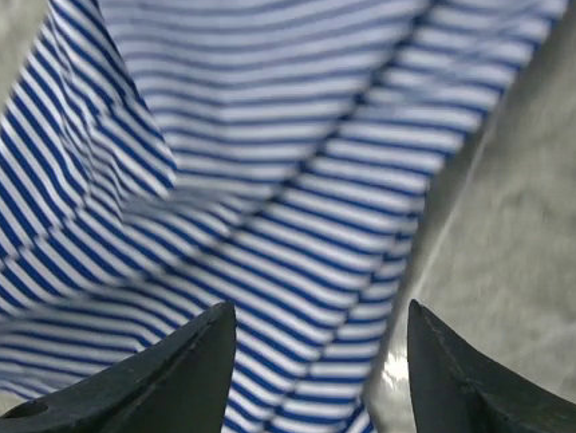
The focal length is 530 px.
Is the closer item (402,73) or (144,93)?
(402,73)

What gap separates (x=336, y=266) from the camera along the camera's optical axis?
245mm

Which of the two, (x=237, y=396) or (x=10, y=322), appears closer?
(x=237, y=396)

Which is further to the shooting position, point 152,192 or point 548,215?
point 152,192

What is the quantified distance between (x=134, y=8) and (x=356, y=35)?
12.7 centimetres

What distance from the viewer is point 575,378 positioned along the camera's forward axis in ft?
0.701

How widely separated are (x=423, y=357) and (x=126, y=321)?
0.239 m

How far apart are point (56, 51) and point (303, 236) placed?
0.191 meters

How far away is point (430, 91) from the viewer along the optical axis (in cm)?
22.1

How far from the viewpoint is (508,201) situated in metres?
0.228

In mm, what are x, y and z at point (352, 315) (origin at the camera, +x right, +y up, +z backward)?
(31, -47, -244)

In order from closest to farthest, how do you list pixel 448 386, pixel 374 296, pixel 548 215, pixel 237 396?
1. pixel 448 386
2. pixel 548 215
3. pixel 374 296
4. pixel 237 396

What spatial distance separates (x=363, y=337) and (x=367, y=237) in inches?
1.89

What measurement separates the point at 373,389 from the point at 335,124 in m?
0.132

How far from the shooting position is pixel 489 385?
83mm

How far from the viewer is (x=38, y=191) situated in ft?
1.072

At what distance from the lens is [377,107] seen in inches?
9.46

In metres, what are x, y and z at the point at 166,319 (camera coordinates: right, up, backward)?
(-0.069, -0.060, -0.308)

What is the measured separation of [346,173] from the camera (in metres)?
0.246

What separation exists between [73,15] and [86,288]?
15.1 centimetres

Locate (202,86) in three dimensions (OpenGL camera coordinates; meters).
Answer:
(-0.042, 0.065, -0.277)

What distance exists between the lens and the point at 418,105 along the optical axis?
0.223 meters

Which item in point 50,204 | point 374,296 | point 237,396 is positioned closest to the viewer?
point 374,296
